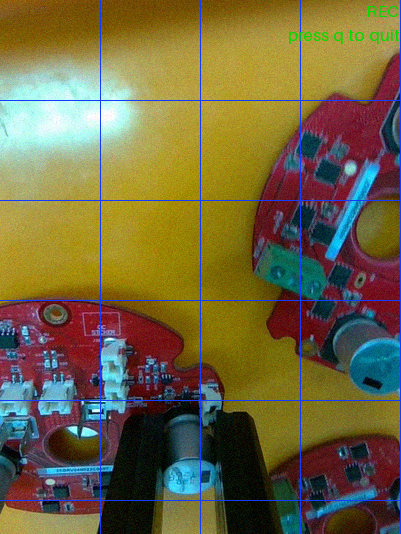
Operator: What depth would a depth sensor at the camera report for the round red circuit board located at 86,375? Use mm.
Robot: Maybe 99 millimetres.
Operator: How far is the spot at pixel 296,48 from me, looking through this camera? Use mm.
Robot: Approximately 88 millimetres.
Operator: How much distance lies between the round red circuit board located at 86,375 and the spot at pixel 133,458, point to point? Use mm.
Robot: Estimated: 27 millimetres.
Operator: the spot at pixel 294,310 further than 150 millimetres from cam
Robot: no
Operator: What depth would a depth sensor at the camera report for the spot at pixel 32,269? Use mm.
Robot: Depth: 97 millimetres.
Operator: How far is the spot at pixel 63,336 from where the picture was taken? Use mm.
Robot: I'd say 95 millimetres.
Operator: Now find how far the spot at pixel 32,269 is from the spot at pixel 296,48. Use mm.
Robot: I'd say 94 millimetres.
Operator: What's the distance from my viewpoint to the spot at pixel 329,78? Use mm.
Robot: Approximately 91 millimetres.
